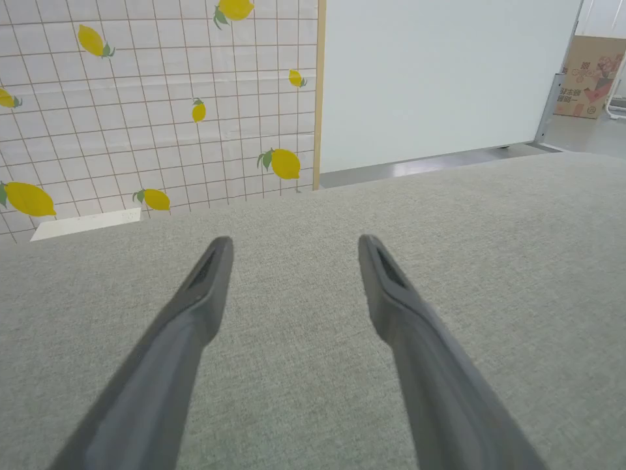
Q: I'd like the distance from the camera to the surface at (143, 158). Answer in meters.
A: 0.696 m, roughly.
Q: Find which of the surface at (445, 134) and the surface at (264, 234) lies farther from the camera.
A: Probably the surface at (445, 134).
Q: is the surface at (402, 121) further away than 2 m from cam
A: no
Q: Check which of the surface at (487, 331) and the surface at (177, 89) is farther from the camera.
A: The surface at (177, 89), it's more distant.
